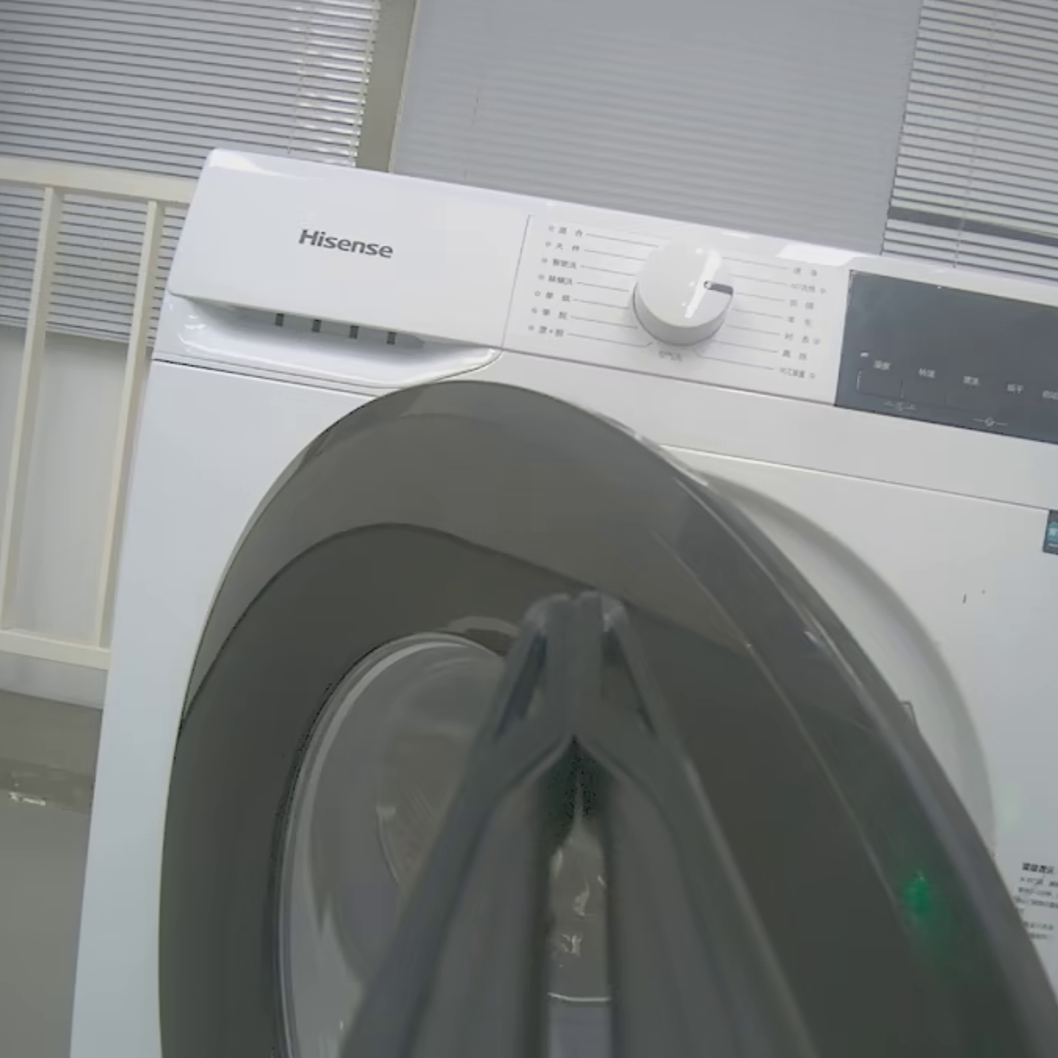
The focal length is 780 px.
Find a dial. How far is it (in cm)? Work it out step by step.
Position in the image: (684, 292)
Edges: (666, 342), (698, 245)
Size in pixels = √((698 - 666)² + (342 - 245)²) = 102 px
Real size ≈ 5.0 cm
Depth = focal length × real size / size in pixels = 780 × 5.0 / 102 = 38.2 cm
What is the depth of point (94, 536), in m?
1.117
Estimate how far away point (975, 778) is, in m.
0.383
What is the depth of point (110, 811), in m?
0.409
